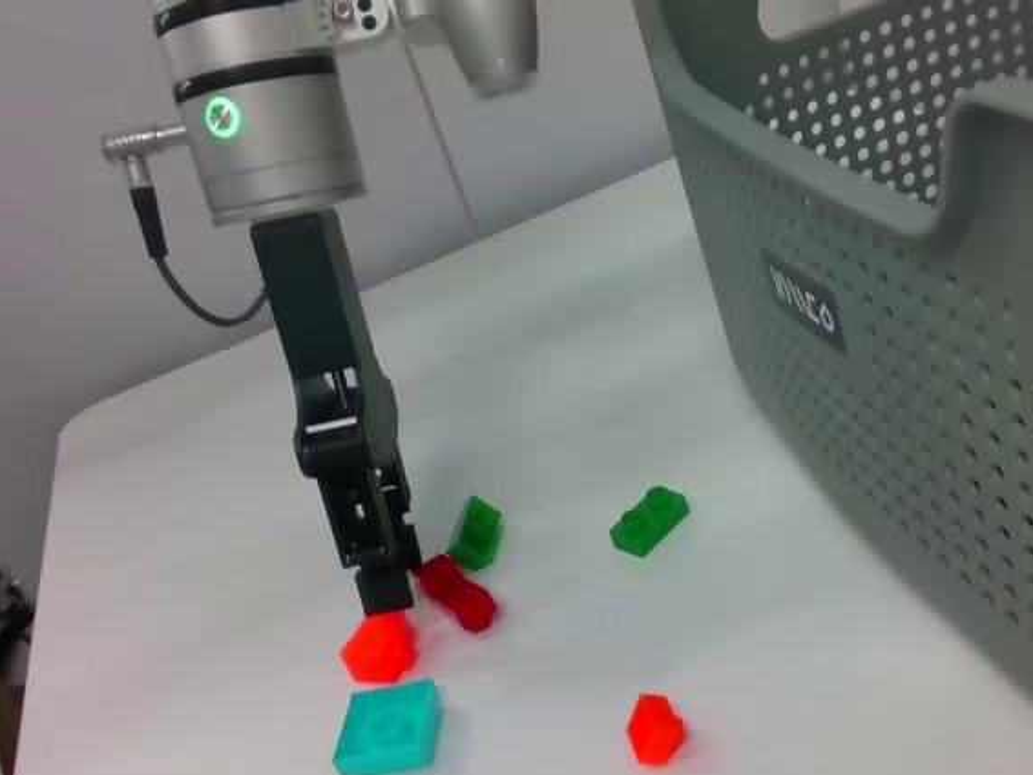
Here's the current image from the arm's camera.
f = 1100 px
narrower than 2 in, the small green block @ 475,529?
yes

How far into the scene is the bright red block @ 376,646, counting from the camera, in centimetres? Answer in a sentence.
Measured from the camera, the bright red block @ 376,646 is 42.1 cm away.

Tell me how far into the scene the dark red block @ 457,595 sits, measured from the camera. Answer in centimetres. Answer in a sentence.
In camera coordinates, the dark red block @ 457,595 has a depth of 43.4 cm.

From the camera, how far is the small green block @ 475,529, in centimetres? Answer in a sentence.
The range from the camera to the small green block @ 475,529 is 47.3 cm.

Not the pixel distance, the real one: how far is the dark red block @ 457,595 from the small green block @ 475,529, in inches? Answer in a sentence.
Between the dark red block @ 457,595 and the small green block @ 475,529, the distance is 1.8 in.

